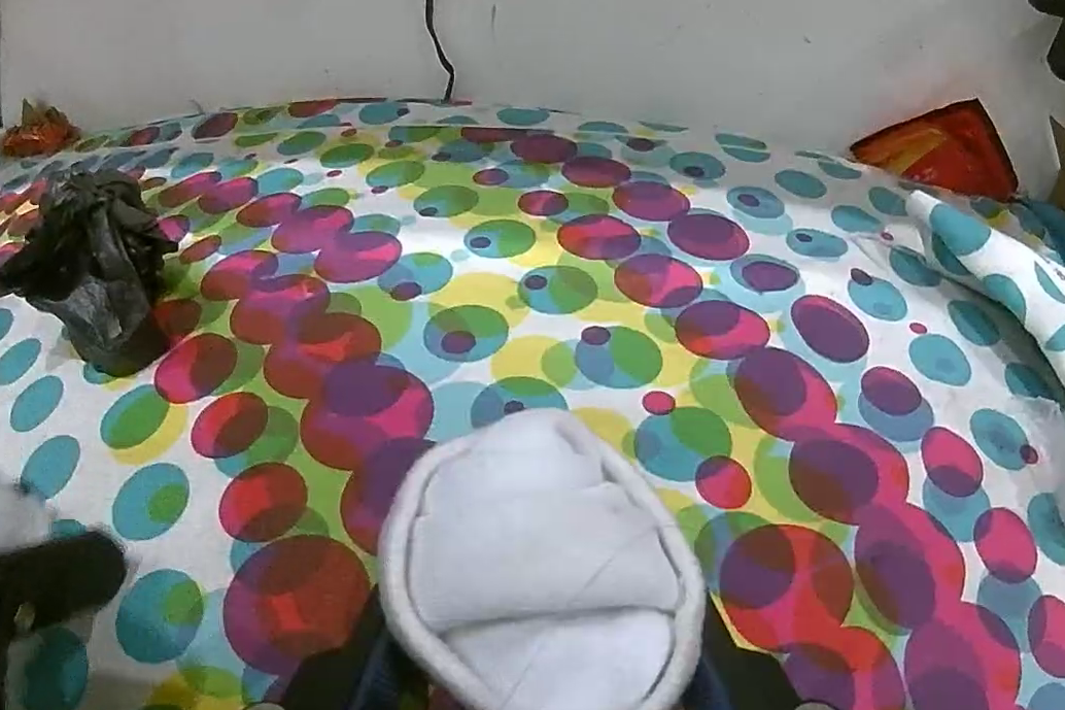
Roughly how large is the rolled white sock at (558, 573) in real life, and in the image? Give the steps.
Physical size: about 4.5 cm
Edge pixels: (454, 698), (642, 473)
Size in the image = sqrt((642 - 454)^2 + (698 - 473)^2) = 293 px
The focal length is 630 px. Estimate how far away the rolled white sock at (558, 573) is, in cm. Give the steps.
Distance from the camera = focal length * physical size / size in the image = 630 * 4.5 / 293 = 9.7 cm
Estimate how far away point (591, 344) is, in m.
0.18
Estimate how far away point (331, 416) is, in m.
0.16
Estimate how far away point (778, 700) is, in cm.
8.1
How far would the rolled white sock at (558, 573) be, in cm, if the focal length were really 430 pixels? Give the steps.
Distance from the camera = focal length * physical size / size in the image = 430 * 4.5 / 293 = 6.6 cm
